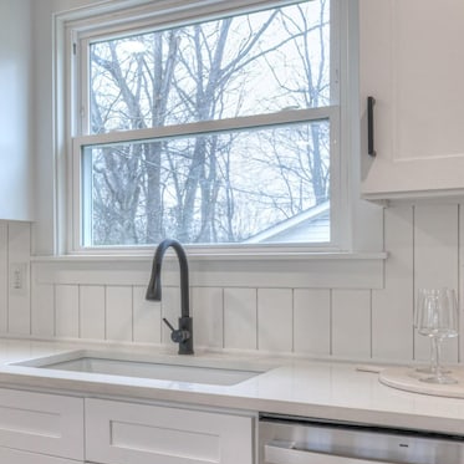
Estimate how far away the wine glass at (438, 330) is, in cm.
140.4
